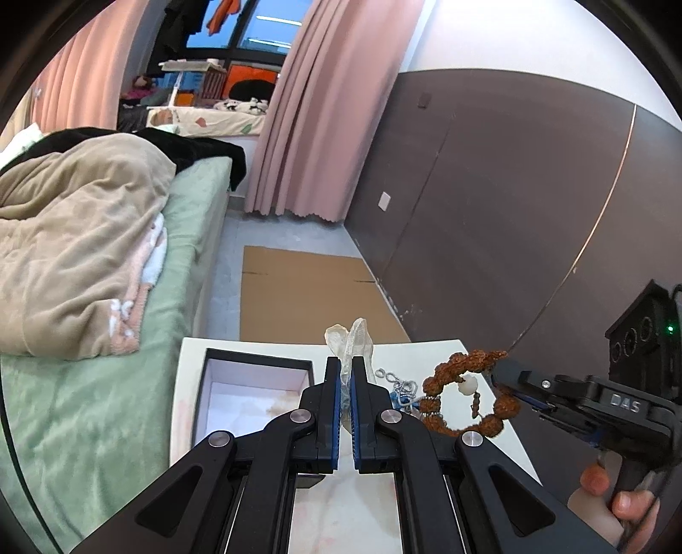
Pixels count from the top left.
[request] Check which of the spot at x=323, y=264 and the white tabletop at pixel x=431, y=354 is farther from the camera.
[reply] the spot at x=323, y=264
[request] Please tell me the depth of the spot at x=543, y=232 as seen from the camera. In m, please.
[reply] 0.560 metres
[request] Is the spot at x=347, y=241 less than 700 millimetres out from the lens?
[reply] no
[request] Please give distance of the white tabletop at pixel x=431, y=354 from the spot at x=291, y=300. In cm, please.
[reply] 77.3 centimetres
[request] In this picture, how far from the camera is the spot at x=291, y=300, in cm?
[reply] 107.8 centimetres
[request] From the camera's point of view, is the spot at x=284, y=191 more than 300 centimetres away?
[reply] no
